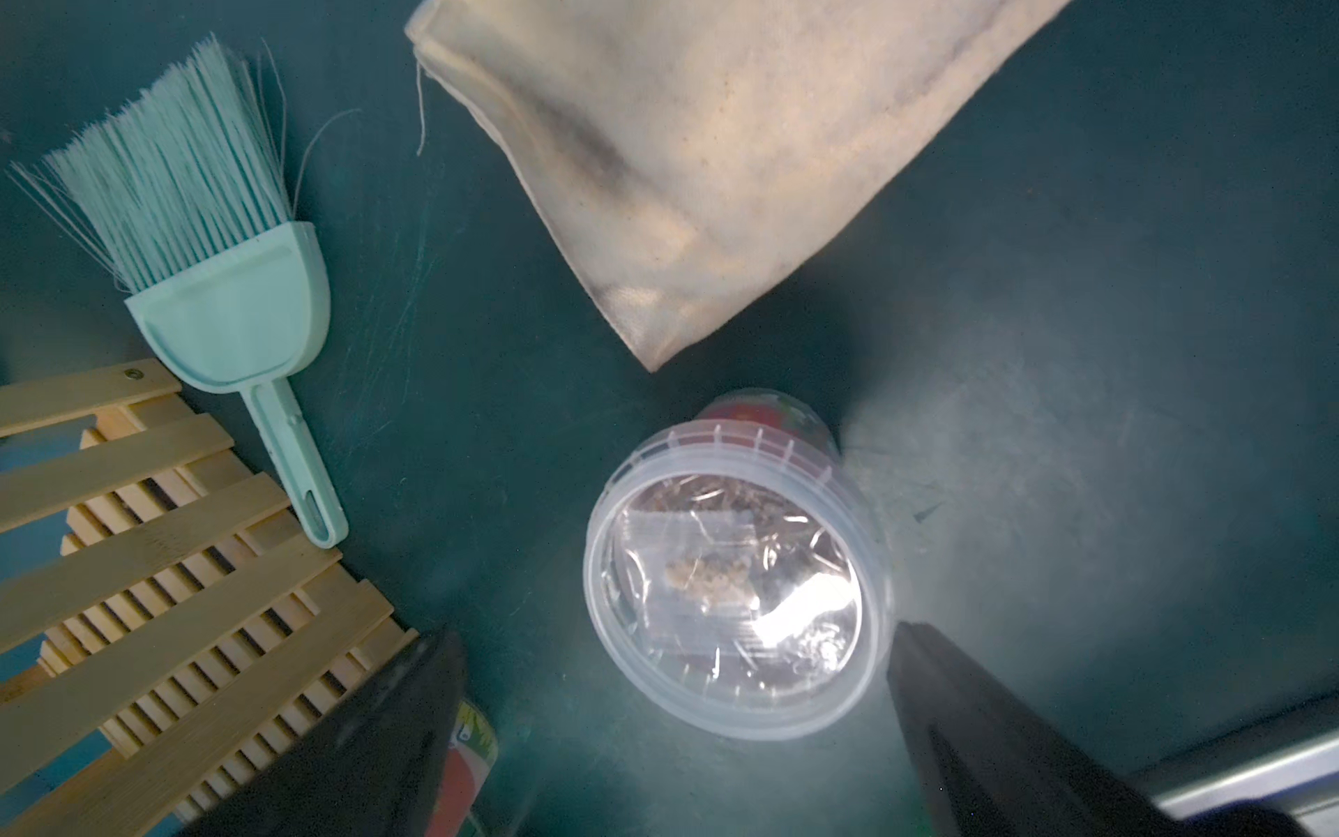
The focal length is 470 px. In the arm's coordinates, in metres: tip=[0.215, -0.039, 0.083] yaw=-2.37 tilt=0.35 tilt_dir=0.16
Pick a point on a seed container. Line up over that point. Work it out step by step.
Seed container: at (731, 579)
Spot straight below the gripper: (697, 594)
Offset right in the image ≈ 0.008 m
Offset up in the image ≈ 0.006 m
Image right, in the arm's axes = (cos(yaw), sin(yaw)) = (cos(-2.37), sin(-2.37)) = (-0.717, -0.697)
Image up, in the arm's axes = (-sin(yaw), cos(yaw)) = (0.697, -0.717)
Move = offset right * image right + offset up * image up = 0.008 * (-0.717, -0.697) + 0.006 * (0.697, -0.717) = (-0.002, -0.010) m
Goal = tip + move = (0.215, -0.039) + (-0.002, -0.010) = (0.213, -0.049) m
Distance to move = sqrt((-0.002)^2 + (-0.010)^2) = 0.010 m
Lined up before the move (within 0.02 m)? 0.010 < 0.02, so yes
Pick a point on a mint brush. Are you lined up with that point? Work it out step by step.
Mint brush: at (224, 289)
Spot straight below the gripper: (697, 594)
Offset right in the image ≈ -0.232 m
Offset up in the image ≈ 0.058 m
Image right, in the arm's axes = (cos(yaw), sin(yaw)) = (cos(-2.37), sin(-2.37)) = (-0.717, -0.697)
Image up, in the arm's axes = (-sin(yaw), cos(yaw)) = (0.697, -0.717)
Move = offset right * image right + offset up * image up = -0.232 * (-0.717, -0.697) + 0.058 * (0.697, -0.717) = (0.207, 0.120) m
Goal = tip + move = (0.215, -0.039) + (0.207, 0.120) = (0.422, 0.081) m
Distance to move = sqrt(0.207^2 + 0.120^2) = 0.239 m
Lined up (within 0.02 m)? 0.239 >= 0.02, so no
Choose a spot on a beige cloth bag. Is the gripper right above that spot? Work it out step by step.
Beige cloth bag: at (724, 180)
Spot straight below the gripper: (697, 594)
Offset right in the image ≈ -0.006 m, ignoring height (the point only appears right of the landing spot because of the viewpoint)
Offset up in the image ≈ 0.093 m
Image right, in the arm's axes = (cos(yaw), sin(yaw)) = (cos(-2.37), sin(-2.37)) = (-0.717, -0.697)
Image up, in the arm's axes = (-sin(yaw), cos(yaw)) = (0.697, -0.717)
Move = offset right * image right + offset up * image up = -0.006 * (-0.717, -0.697) + 0.093 * (0.697, -0.717) = (0.069, -0.062) m
Goal = tip + move = (0.215, -0.039) + (0.069, -0.062) = (0.284, -0.101) m
Distance to move = sqrt(0.069^2 + (-0.062)^2) = 0.093 m
Lined up (within 0.02 m)? 0.093 >= 0.02, so no
